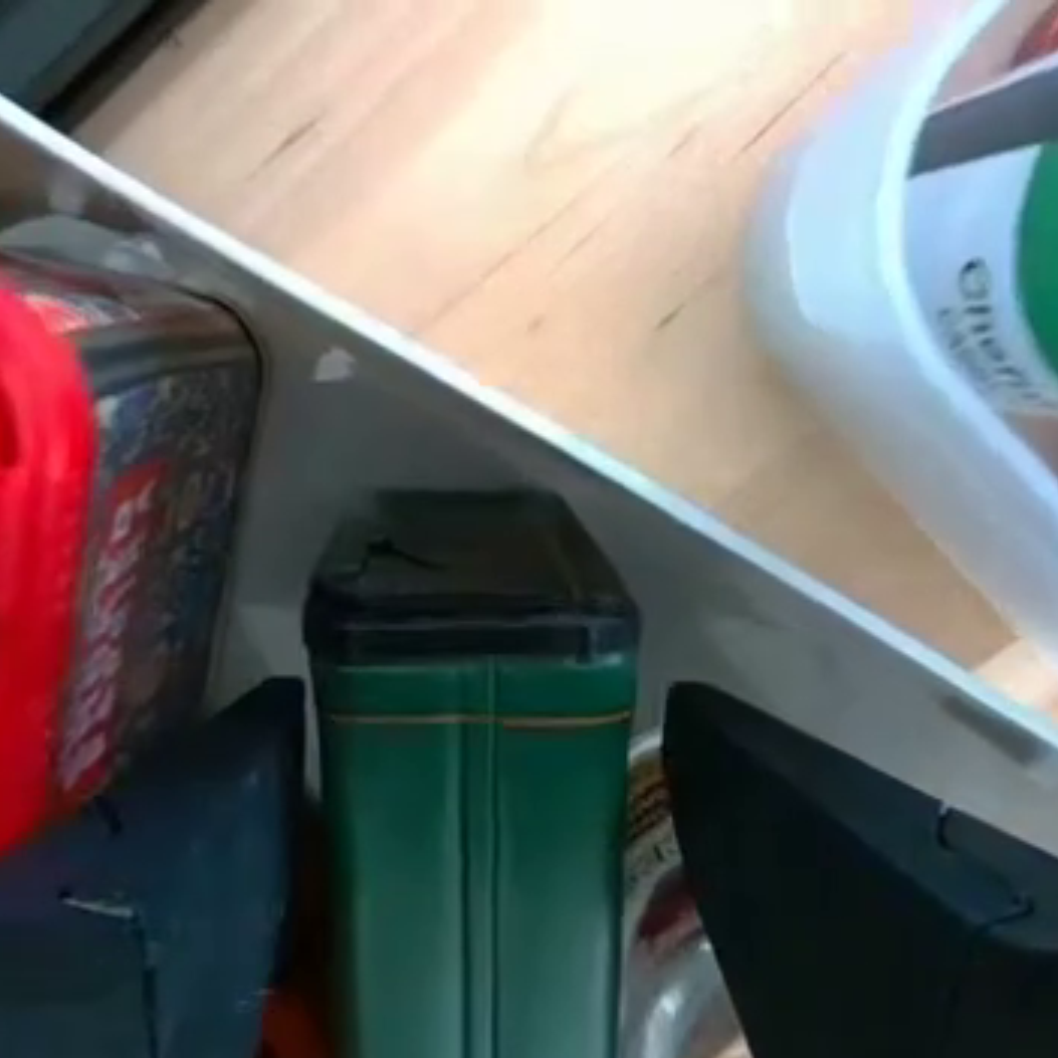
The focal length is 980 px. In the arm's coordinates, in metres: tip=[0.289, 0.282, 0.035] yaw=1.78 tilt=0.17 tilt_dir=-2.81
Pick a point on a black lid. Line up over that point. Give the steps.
Black lid: pixel (459, 574)
Going straight down, the gripper lands at: (482, 721)
Gap right in the picture ≈ -0.004 m
Gap up in the picture ≈ 0.019 m
Picture right, in the arm's axes = (cos(yaw), sin(yaw)) = (cos(1.78), sin(1.78)) = (-0.208, 0.978)
Picture up, in the arm's axes = (-sin(yaw), cos(yaw)) = (-0.978, -0.208)
Move = gap right × picture right + gap up × picture up = -0.004 × (-0.208, 0.978) + 0.019 × (-0.978, -0.208) = (-0.018, -0.008) m
Target = tip + move = (0.289, 0.282) + (-0.018, -0.008) = (0.271, 0.274) m
Distance to move = √((-0.018)² + (-0.008)²) = 0.01970 m
Already lined up (within 0.02 m)? 0.01970 < 0.02, so yes
